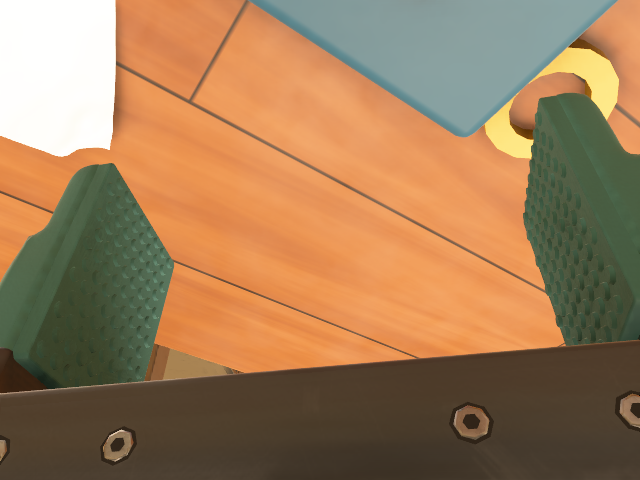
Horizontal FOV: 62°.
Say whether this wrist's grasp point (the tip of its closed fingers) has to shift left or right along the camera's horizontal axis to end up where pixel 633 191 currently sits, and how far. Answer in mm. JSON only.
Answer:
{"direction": "right", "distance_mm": 49}

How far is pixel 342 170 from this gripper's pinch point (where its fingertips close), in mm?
197

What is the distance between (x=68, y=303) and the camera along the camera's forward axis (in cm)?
10.2

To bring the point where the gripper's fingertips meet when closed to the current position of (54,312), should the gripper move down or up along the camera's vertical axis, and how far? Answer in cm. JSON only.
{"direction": "down", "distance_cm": 2.5}

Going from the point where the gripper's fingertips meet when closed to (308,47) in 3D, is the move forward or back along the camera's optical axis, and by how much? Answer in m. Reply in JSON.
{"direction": "forward", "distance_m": 0.136}

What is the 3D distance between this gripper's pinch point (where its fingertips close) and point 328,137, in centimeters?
18.3

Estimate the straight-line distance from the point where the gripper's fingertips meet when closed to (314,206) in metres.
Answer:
0.217

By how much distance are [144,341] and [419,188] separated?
0.239m

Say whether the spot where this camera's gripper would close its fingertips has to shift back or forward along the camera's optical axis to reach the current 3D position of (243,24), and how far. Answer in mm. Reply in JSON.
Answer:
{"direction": "forward", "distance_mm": 128}

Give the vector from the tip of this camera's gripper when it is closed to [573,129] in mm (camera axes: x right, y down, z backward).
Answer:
(46, -9, 30)

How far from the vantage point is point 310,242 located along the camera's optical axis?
1.222 feet

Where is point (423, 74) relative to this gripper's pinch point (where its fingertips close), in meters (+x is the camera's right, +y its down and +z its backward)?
(0.045, -0.063, -0.108)

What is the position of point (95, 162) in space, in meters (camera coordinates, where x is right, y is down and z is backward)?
(-0.136, -0.047, -0.322)

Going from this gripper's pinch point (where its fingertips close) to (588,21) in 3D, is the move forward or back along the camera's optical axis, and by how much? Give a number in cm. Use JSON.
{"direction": "forward", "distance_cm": 9.1}

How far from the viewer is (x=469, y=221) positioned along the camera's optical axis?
0.356 metres

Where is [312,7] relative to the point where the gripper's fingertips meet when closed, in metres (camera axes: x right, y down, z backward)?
(-0.005, -0.084, -0.087)

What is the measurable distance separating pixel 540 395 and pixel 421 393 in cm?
1.3

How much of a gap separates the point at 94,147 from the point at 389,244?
200 millimetres

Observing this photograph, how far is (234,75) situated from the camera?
0.279m

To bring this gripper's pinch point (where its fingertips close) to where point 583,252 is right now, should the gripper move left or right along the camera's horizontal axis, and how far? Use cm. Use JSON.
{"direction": "right", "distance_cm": 4.4}
